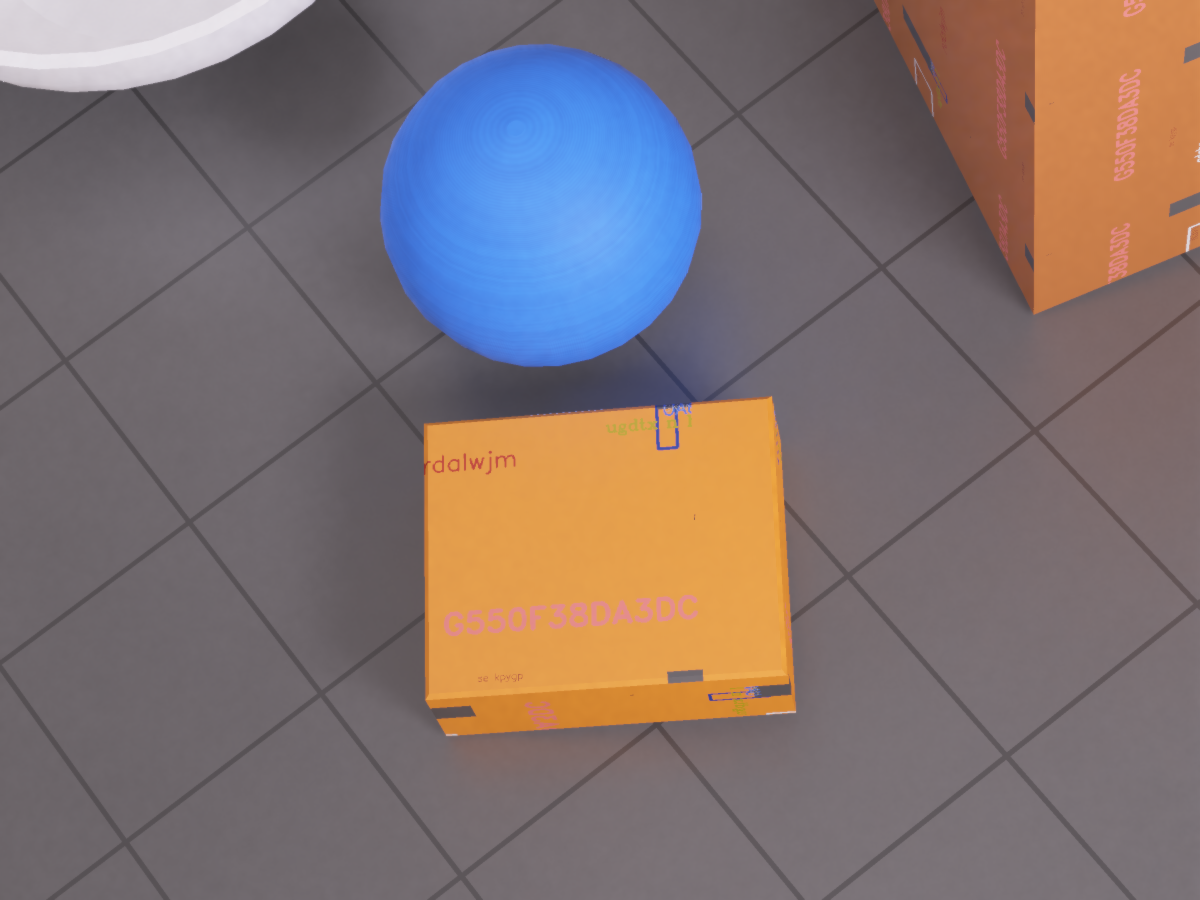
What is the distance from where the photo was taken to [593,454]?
0.51m

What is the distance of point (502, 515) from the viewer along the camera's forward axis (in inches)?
20.14

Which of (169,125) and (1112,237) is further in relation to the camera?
(169,125)

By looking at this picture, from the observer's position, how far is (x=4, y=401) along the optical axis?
55.8cm

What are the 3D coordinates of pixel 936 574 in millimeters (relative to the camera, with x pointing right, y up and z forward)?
(59, -22, 520)

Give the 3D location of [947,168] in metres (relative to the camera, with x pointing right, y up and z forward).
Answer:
(0.064, 0.052, 0.551)

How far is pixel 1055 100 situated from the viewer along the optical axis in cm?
46.7

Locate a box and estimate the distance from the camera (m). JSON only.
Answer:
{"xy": [606, 568], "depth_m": 0.505}

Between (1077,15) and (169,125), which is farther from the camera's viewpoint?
(169,125)

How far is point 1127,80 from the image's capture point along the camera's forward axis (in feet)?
1.54

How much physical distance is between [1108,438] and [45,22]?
0.728 ft

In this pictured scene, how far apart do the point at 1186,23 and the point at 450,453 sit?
14.6cm

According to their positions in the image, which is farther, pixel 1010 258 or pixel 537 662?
pixel 1010 258

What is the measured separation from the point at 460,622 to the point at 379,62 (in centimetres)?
12.7

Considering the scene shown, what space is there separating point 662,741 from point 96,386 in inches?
5.07

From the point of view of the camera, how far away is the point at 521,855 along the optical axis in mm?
510

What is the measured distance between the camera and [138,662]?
53.4cm

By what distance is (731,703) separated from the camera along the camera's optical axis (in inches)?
19.98
